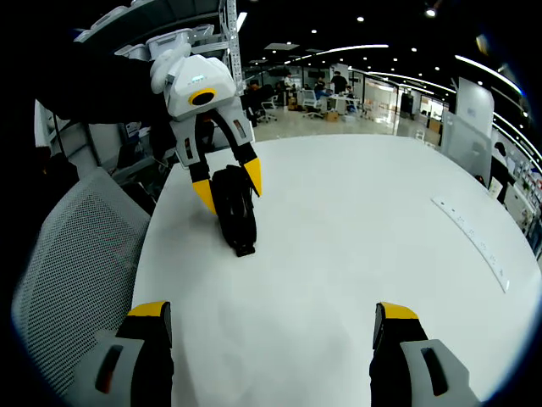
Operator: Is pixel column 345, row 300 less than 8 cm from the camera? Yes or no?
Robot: no
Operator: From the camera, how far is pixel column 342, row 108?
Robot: roughly 364.1 cm
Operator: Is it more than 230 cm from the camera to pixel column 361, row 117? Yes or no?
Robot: yes
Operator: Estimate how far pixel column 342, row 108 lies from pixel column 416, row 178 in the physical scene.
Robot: roughly 439.2 cm
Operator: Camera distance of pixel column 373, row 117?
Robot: roughly 393.4 cm
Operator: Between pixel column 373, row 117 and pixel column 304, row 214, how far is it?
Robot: roughly 538.8 cm
